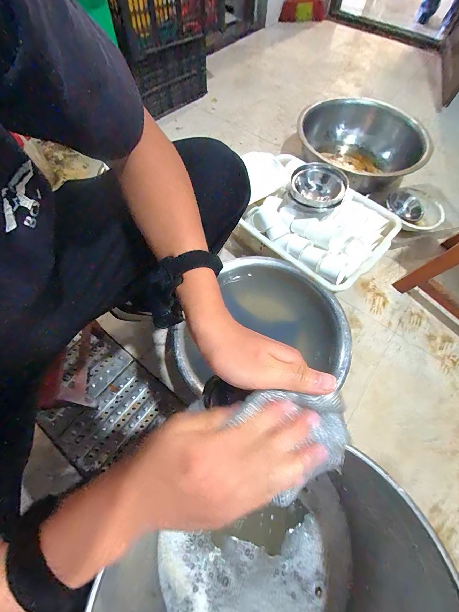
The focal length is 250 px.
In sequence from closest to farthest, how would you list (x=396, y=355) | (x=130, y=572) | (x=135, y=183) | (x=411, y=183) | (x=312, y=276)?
(x=135, y=183), (x=130, y=572), (x=312, y=276), (x=396, y=355), (x=411, y=183)

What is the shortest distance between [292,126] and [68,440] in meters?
1.692

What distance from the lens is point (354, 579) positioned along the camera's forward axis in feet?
1.551

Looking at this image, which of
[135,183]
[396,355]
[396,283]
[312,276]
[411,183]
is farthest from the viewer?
[411,183]

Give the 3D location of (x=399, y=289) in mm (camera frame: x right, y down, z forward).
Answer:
(629, -62, 911)

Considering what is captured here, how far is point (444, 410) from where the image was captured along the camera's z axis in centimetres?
74.3

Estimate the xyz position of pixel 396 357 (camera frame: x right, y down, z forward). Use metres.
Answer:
(0.548, 0.168, 0.812)

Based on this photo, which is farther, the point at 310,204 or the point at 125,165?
the point at 310,204

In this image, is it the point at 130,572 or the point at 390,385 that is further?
the point at 390,385

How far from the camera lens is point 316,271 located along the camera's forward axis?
2.385 feet

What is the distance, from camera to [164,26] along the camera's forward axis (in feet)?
3.986

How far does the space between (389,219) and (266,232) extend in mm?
419

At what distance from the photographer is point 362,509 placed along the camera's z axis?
1.664 feet

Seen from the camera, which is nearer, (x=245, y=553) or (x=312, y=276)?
(x=245, y=553)

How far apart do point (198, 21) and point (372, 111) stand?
3.205ft

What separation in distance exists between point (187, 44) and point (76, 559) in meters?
1.940

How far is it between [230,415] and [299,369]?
7.1 centimetres

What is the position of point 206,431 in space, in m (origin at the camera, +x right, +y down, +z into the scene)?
(-0.019, 0.103, 0.206)

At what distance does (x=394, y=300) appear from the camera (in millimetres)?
895

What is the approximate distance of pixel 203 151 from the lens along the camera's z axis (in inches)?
14.74

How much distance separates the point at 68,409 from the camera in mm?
712

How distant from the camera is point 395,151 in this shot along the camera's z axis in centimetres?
118.5

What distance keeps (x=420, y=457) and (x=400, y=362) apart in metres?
0.266
